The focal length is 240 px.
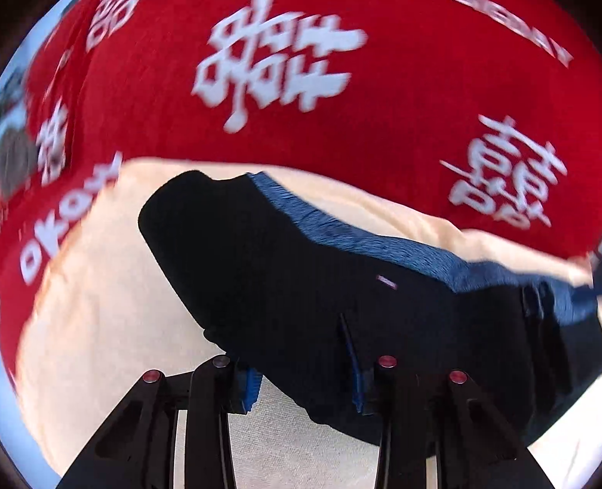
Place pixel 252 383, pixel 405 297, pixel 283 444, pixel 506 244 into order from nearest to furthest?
pixel 252 383
pixel 283 444
pixel 405 297
pixel 506 244

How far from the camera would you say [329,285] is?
0.572 ft

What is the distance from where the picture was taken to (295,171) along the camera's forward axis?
280 mm

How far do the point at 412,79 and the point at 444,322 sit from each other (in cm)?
24.3

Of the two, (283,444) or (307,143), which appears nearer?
(283,444)

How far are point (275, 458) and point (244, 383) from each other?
0.311 feet

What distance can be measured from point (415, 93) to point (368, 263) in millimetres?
188

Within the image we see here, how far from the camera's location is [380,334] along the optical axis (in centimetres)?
15.7

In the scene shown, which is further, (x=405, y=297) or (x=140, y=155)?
(x=140, y=155)

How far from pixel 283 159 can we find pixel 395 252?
17.1 centimetres

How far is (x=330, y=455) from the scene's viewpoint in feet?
0.366

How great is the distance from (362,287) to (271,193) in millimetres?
109

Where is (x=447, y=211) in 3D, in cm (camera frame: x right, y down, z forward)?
(18.9, -4.4, 26.4)

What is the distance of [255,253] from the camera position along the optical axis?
0.573 ft

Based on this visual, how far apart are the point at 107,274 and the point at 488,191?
0.435 m

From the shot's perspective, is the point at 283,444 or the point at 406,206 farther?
the point at 406,206

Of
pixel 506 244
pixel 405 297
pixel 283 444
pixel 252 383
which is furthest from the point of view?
pixel 506 244

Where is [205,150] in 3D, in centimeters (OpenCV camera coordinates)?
(-12.8, -12.6, 28.3)

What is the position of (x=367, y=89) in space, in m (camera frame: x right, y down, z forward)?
(0.068, -0.162, 0.202)

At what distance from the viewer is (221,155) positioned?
284 millimetres

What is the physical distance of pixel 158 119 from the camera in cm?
26.0

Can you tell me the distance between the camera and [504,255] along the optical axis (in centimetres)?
23.1

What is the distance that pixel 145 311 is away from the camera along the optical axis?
0.528 ft
